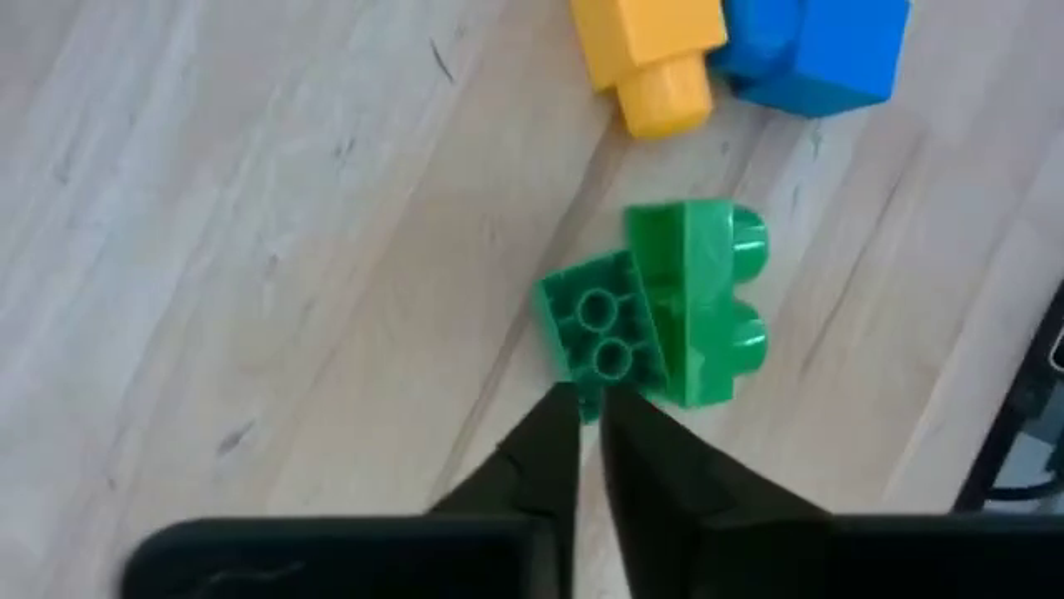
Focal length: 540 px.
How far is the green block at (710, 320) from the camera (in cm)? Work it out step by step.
Real size ≈ 6.1 cm
Endpoints: (691, 202), (724, 400)
Apparent size = √((724 − 691)² + (400 − 202)²) = 201 px
Distance = focal length × real size ÷ apparent size = 540 × 6.1 ÷ 201 = 16.4 cm
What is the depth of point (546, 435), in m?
0.08
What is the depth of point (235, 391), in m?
0.15
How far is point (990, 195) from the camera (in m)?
0.23
